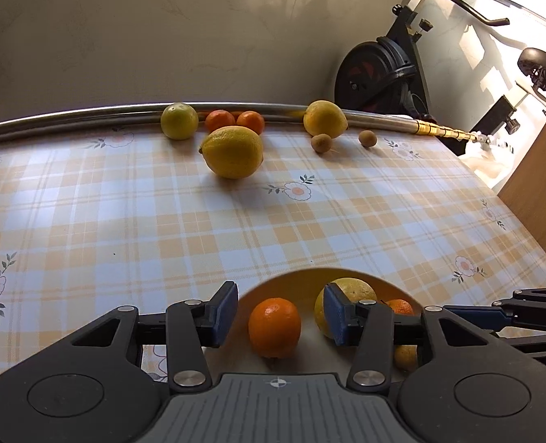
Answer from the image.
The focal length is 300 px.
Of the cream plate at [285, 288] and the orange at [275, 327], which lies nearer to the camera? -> The orange.
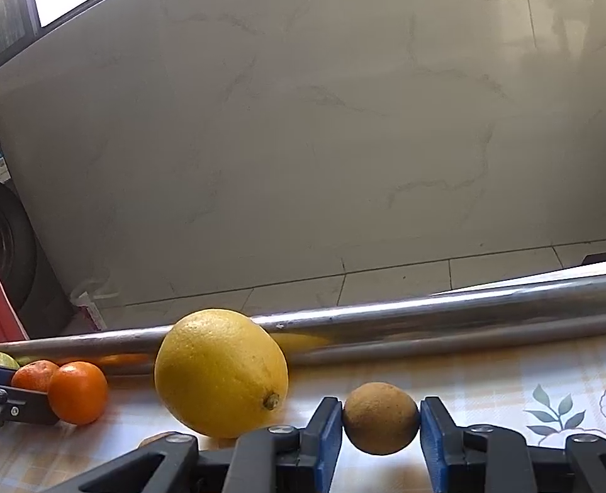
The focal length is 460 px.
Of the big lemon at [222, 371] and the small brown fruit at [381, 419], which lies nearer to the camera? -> The small brown fruit.
